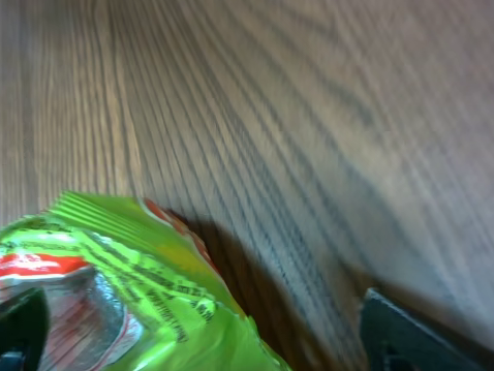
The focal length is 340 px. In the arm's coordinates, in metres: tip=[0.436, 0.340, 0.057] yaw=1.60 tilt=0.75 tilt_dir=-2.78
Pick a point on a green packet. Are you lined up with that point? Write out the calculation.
Green packet: at (147, 312)
Spot straight below the gripper: (211, 304)
Error right in the image ≈ -0.019 m
Error up in the image ≈ -0.003 m
Image right, in the arm's axes = (cos(yaw), sin(yaw)) = (cos(1.60), sin(1.60)) = (-0.029, 1.000)
Image up, in the arm's axes = (-sin(yaw), cos(yaw)) = (-1.000, -0.029)
Move = error right × image right + error up × image up = -0.019 × (-0.029, 1.000) + (-0.003) × (-1.000, -0.029) = (0.004, -0.019) m
Goal = tip + move = (0.436, 0.340) + (0.004, -0.019) = (0.440, 0.321) m
Length of the move = √(0.004² + (-0.019)²) = 0.019 m
Lined up (within 0.02 m)? 0.019 < 0.02, so yes
